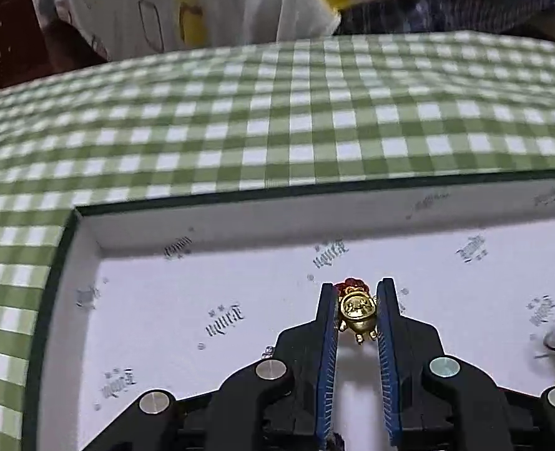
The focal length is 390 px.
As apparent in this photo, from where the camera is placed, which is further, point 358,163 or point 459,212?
point 358,163

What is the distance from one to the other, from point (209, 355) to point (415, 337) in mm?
102

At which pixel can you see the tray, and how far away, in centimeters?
(67, 269), 16.3 centimeters

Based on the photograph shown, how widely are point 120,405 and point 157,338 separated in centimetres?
3.7

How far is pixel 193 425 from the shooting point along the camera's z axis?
0.07 m

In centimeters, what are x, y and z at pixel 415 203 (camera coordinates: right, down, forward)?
(6.5, -1.0, 17.4)

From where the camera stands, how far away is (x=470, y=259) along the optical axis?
0.564 ft

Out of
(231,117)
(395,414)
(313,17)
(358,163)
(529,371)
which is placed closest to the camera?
(395,414)

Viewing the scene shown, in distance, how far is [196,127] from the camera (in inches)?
10.23

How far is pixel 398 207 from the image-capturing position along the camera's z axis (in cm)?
17.5

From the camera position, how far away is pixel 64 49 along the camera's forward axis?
1.60 meters

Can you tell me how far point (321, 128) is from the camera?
243mm

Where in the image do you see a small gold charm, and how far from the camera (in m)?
(357,313), 0.122 m

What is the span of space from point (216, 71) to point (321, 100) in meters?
0.11

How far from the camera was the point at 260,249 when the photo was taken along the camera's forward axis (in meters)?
0.19

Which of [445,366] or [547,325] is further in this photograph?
[547,325]

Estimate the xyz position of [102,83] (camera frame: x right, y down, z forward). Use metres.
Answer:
(-0.193, -0.143, 0.359)

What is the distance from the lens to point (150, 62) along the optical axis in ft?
1.24

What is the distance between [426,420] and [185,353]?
0.12m
